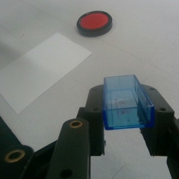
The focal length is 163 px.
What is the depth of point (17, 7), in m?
0.40
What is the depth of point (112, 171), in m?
0.17
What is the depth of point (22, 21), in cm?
36.4
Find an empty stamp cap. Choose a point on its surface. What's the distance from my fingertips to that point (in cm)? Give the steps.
Where the fingertips would meet: pixel (119, 98), depth ~ 11.2 cm
Empty stamp cap: pixel (127, 101), depth ~ 8.4 cm
Forward = object depth - fingertip depth = 8.4 - 11.2 = -2.8 cm
Right of the fingertips ~ 0.2 cm
Down from the fingertips ~ 0.0 cm
Total distance = sqrt(forward**2 + right**2 + down**2) = sqrt((-2.8)**2 + 0.2**2 + 0.0**2) = 2.8 cm
